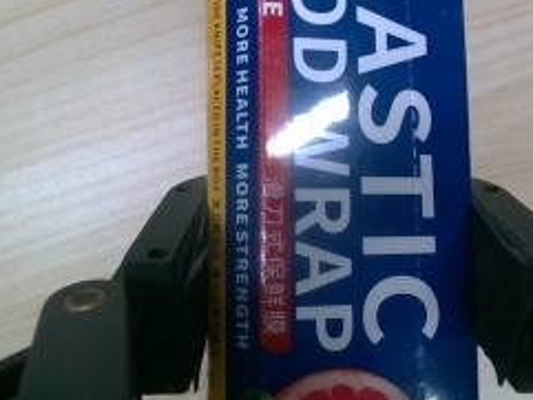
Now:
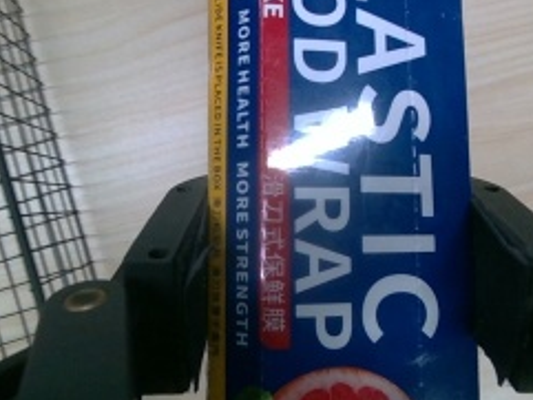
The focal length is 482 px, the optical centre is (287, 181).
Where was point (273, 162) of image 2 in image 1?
moved
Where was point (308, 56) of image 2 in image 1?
moved
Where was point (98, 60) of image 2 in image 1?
out of view
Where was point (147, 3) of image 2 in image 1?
out of view
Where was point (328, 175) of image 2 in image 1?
moved
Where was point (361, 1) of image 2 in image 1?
moved
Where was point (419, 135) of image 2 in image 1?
moved
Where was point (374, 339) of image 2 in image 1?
moved
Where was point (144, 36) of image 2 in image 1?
out of view
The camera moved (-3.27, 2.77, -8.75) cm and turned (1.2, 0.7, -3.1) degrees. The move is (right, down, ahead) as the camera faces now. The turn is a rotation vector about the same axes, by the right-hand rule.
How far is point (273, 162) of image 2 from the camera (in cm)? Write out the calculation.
In image 1: it moved, so can't triangulate
Estimated depth ~ 8.3 cm
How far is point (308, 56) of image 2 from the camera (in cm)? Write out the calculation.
In image 1: it moved, so can't triangulate
Estimated depth ~ 8.8 cm
